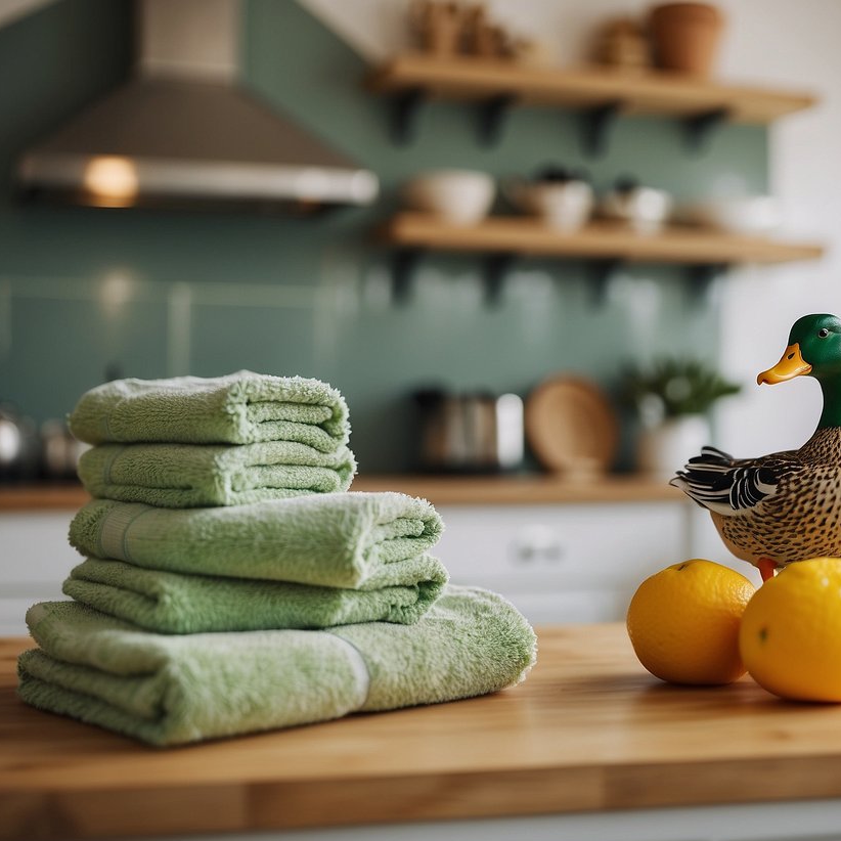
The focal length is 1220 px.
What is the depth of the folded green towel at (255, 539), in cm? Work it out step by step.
Edge pixels: (69, 539), (438, 539)
Actual size ≈ 22.2 cm
Size in pixels = 438 - 69 = 369 px
Depth = focal length * actual size / size in pixels = 1220 * 22.2 / 369 = 73.4 cm
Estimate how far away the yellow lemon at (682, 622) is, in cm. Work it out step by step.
Edge pixels: (625, 621), (741, 621)
Actual size ≈ 7.9 cm
Size in pixels = 741 - 625 = 116 px
Depth = focal length * actual size / size in pixels = 1220 * 7.9 / 116 = 83.1 cm
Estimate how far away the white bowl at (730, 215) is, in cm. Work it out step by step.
Edge pixels: (683, 217), (780, 214)
Actual size ≈ 28.0 cm
Size in pixels = sqrt((780 - 683)^2 + (217 - 214)^2) = 97 px
Depth = focal length * actual size / size in pixels = 1220 * 28.0 / 97 = 352.2 cm
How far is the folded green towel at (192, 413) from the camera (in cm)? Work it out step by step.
Edge pixels: (74, 408), (348, 410)
Actual size ≈ 18.3 cm
Size in pixels = sqrt((348 - 74)^2 + (410 - 408)^2) = 274 px
Depth = focal length * actual size / size in pixels = 1220 * 18.3 / 274 = 81.5 cm
